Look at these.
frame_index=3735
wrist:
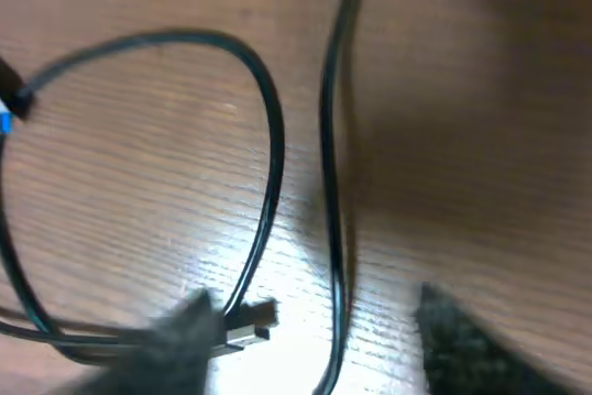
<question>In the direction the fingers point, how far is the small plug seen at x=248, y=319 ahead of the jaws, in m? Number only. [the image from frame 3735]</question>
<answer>0.038</answer>
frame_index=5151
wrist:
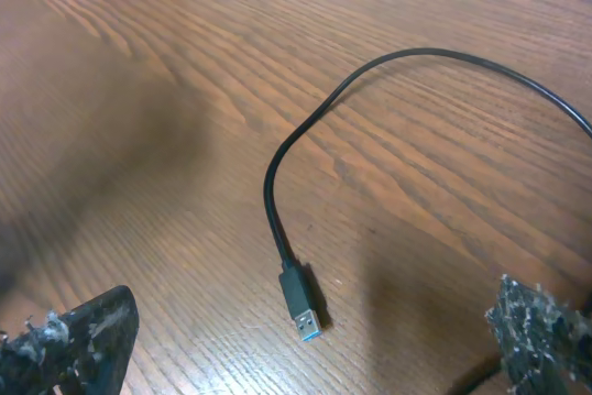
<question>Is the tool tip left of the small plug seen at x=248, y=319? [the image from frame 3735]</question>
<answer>No</answer>
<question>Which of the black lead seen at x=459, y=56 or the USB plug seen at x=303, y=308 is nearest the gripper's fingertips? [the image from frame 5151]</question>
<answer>USB plug</answer>
